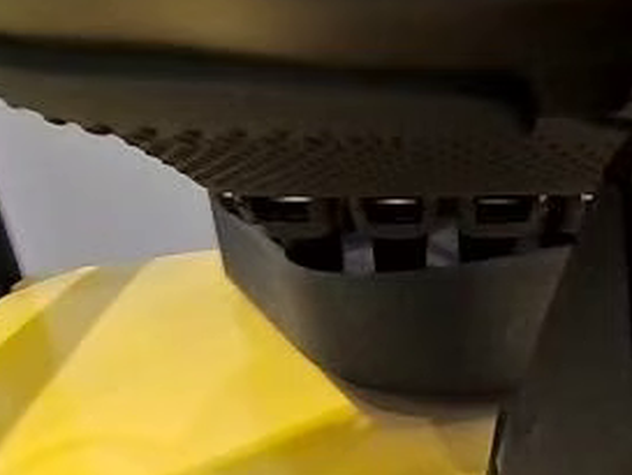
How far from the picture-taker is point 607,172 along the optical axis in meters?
0.064

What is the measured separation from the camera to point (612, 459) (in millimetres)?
55

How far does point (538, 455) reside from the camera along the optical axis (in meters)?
0.067

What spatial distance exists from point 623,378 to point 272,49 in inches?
1.53

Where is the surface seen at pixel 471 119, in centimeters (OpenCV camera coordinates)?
(1.4, -1.1, 6.5)

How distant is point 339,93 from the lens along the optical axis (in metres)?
0.063

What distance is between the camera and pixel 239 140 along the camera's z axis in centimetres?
8.1

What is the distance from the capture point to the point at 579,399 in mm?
59

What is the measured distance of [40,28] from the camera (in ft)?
0.216

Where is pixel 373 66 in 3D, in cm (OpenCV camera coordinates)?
(0.5, -1.4, 5.9)

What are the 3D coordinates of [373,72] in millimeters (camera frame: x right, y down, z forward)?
(5, -13, 60)

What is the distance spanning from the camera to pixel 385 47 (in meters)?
0.057

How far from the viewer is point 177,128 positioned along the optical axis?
76mm
